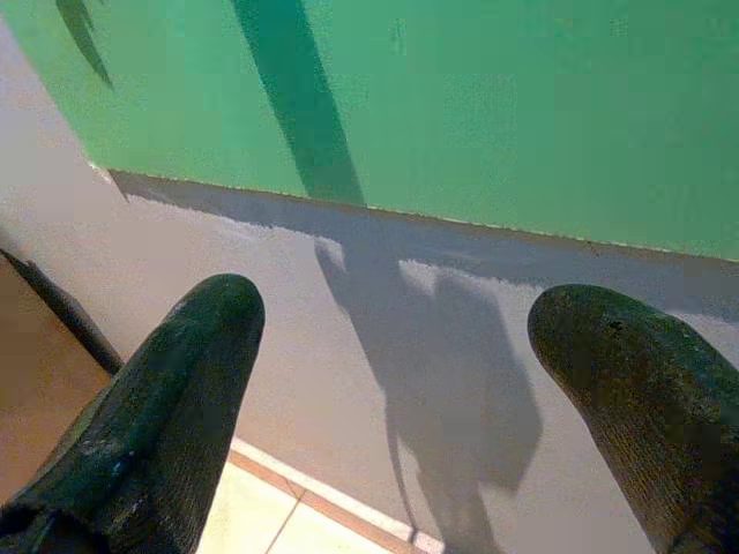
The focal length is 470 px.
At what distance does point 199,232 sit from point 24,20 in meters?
0.161

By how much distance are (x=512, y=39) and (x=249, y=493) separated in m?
0.855

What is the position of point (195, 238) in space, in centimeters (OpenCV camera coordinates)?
(-13.6, -2.7, 36.6)

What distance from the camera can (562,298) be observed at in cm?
9.3

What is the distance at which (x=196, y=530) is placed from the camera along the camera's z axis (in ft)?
0.225

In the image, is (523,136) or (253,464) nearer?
(523,136)

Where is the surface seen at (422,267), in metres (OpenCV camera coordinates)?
(0.028, -0.003, 0.250)

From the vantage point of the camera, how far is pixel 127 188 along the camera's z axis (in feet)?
1.203

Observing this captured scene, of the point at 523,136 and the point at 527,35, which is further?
the point at 523,136

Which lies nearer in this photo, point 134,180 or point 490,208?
point 490,208

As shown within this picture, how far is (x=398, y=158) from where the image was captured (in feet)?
0.637

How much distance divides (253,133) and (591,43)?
0.157 metres

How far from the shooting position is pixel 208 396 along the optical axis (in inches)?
2.85

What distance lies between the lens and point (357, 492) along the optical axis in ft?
2.074

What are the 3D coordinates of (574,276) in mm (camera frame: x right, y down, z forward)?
(87, 2, 197)

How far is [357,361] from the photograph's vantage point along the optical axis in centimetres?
36.4

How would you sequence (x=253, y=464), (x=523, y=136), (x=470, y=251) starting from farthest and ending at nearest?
(x=253, y=464)
(x=470, y=251)
(x=523, y=136)

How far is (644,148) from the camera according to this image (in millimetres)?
142

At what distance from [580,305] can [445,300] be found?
6.74 inches

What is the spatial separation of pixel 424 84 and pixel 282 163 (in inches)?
3.73

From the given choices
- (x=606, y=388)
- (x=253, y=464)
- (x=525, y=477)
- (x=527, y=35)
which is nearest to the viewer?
(x=606, y=388)

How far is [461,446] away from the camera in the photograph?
37.1cm

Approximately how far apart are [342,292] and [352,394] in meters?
0.138
